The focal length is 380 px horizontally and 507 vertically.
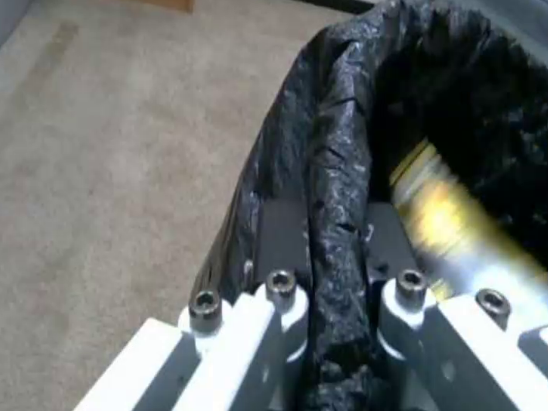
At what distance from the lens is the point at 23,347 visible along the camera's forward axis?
43.9 centimetres

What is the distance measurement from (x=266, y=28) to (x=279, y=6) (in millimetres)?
211

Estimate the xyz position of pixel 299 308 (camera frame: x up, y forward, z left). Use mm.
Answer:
(-18, 90, -6)

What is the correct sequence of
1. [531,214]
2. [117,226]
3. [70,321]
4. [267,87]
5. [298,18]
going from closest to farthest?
[531,214] < [70,321] < [117,226] < [267,87] < [298,18]

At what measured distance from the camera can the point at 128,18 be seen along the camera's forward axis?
1.066 meters

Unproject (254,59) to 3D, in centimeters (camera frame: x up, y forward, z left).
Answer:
(31.3, 107.3, 5.4)

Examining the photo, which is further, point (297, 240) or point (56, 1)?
point (56, 1)

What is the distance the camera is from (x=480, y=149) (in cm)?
20.0

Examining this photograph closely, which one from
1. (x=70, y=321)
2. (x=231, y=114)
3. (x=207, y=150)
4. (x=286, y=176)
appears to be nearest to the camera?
(x=286, y=176)

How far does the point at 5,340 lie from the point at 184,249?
0.231 meters

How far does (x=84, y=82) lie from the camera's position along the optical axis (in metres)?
0.813

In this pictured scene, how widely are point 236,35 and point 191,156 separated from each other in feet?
1.774

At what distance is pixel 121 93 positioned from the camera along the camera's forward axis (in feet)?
2.685

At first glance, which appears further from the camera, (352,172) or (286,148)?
(286,148)

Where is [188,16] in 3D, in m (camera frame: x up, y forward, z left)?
(0.442, 1.171, 0.264)

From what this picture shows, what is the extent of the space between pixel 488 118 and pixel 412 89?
0.053 meters

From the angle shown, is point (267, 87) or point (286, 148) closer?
point (286, 148)

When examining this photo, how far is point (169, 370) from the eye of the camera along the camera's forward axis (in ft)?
0.244

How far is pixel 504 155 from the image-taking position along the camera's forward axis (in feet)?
0.653

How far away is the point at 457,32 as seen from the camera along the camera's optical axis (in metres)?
0.161

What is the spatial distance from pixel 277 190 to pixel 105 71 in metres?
0.855

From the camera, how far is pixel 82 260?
0.528 metres

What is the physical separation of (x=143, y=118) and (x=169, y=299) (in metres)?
0.369
